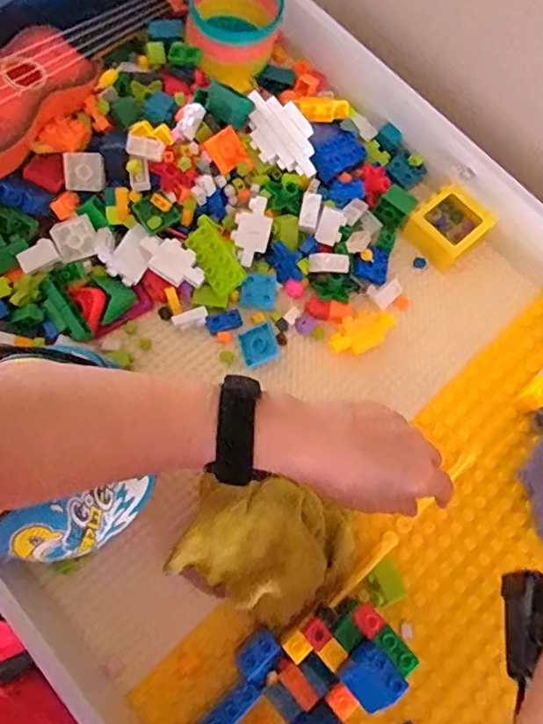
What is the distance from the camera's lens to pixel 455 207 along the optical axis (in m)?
0.588

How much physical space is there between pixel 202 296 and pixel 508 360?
28.8cm

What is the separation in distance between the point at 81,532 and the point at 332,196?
1.175ft

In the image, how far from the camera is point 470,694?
45.1cm

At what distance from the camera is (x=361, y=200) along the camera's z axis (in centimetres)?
54.8

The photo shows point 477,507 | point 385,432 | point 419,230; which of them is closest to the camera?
point 385,432

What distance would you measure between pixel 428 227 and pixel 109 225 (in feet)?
0.996

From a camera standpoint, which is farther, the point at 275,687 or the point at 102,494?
the point at 275,687

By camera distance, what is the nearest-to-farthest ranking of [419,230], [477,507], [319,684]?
[319,684], [477,507], [419,230]

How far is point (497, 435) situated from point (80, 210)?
1.388 feet

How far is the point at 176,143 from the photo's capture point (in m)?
0.509

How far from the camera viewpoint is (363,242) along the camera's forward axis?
53.5 centimetres

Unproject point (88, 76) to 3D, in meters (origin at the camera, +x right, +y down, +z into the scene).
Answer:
(-0.167, -0.260, 0.508)

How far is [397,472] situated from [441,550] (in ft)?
0.560

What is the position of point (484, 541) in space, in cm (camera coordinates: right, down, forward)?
(17.7, 14.9, 48.4)

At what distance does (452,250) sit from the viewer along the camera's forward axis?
22.00 inches

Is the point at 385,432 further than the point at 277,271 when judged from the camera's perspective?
No

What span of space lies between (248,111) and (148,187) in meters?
0.117

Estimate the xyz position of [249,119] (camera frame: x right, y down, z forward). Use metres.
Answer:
(-0.021, -0.225, 0.523)

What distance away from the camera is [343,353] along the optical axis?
0.519 metres

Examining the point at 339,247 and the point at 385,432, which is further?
the point at 339,247

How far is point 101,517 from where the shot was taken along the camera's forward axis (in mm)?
366

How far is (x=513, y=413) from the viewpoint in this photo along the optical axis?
0.519 meters
